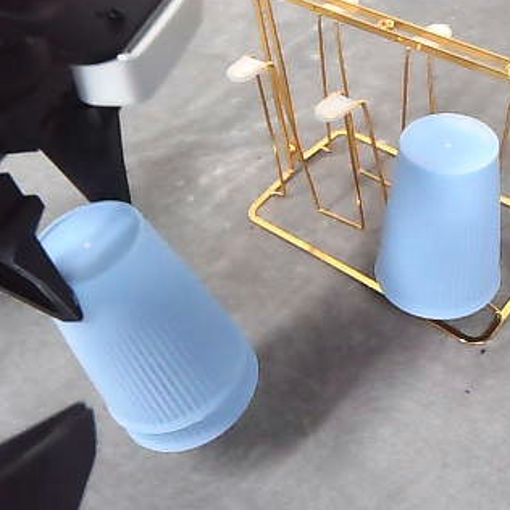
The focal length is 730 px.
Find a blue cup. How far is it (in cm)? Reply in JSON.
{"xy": [171, 363], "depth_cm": 35.9}
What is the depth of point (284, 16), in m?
0.789
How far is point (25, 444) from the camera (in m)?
0.104
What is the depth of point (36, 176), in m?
0.658
